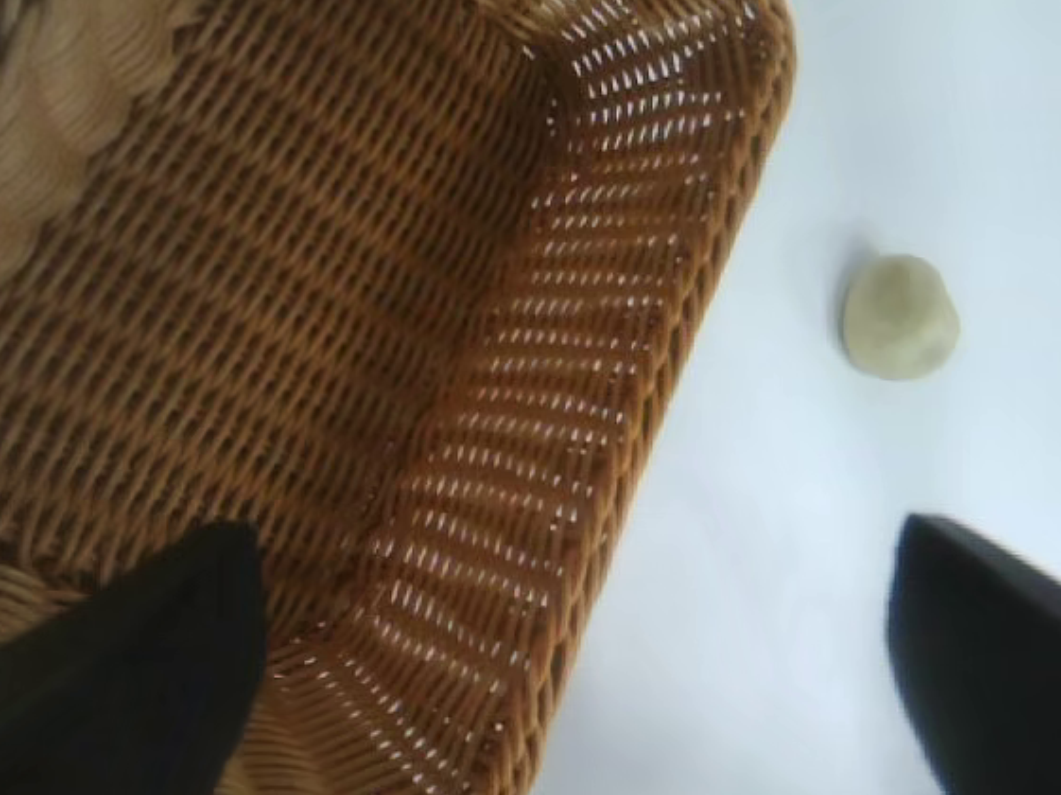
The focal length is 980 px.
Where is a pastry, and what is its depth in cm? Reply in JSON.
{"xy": [899, 317], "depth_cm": 45.8}
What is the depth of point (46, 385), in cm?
24.9
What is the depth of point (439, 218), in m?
0.320
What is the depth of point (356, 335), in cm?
30.3
